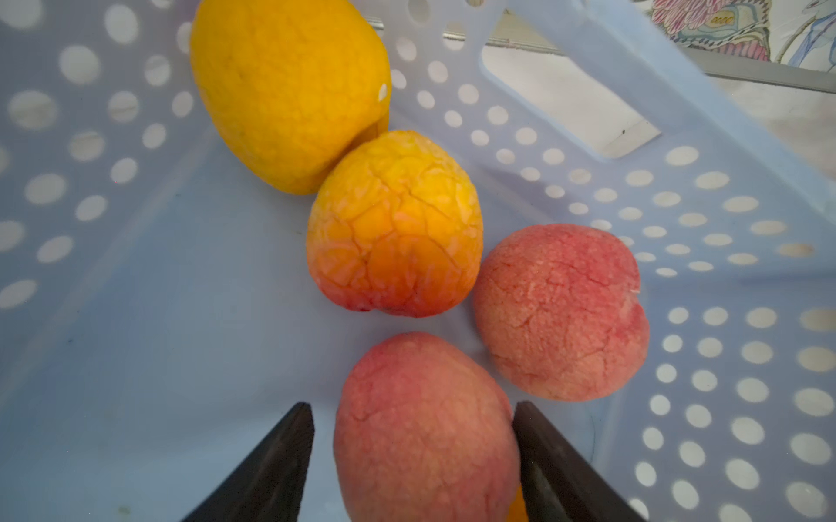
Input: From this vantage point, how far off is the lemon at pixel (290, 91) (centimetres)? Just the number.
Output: 7.7
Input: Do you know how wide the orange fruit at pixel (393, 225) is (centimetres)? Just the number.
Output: 5.4
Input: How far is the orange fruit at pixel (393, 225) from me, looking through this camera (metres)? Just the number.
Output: 0.080
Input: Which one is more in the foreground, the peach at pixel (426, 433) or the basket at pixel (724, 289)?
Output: peach
